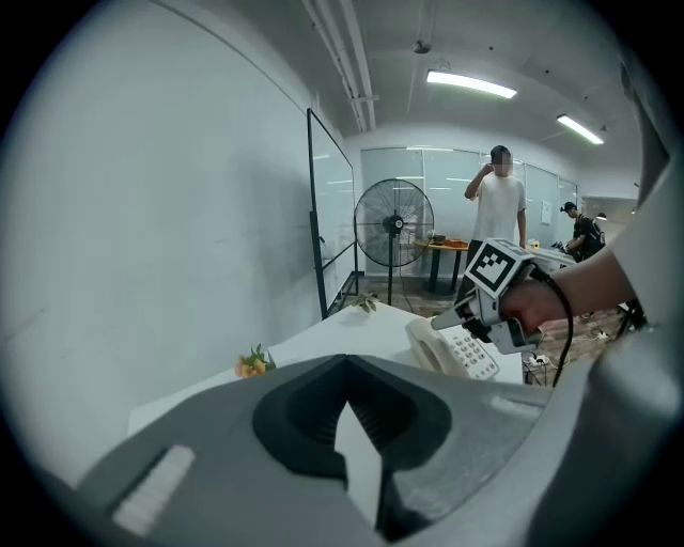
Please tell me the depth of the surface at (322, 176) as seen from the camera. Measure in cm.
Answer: Its depth is about 84.3cm.
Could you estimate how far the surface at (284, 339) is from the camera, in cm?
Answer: It's 102.1cm away.
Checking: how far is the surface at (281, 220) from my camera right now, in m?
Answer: Around 0.992m.
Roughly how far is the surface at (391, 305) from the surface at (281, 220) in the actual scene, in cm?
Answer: ~165.4cm
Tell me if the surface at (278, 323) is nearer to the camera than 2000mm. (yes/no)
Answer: Yes.
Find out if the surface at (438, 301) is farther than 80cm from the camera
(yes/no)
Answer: Yes.
